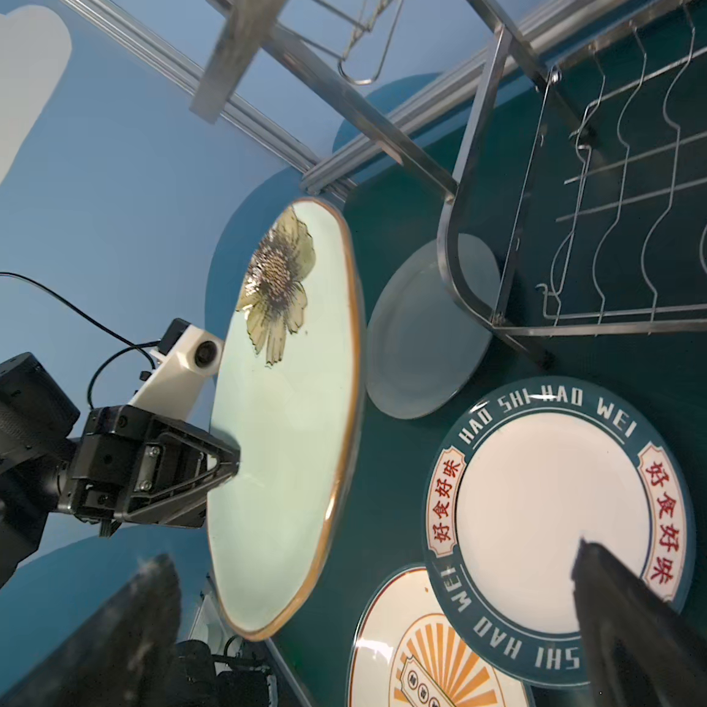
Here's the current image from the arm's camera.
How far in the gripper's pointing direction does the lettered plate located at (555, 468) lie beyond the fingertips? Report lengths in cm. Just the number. 18.4
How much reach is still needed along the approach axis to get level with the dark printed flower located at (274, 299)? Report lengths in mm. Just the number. 179
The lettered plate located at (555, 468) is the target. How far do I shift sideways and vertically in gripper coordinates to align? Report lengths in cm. 15.4 to the right and 14.7 down
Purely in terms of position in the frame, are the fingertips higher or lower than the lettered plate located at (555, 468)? lower
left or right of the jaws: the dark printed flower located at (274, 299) left
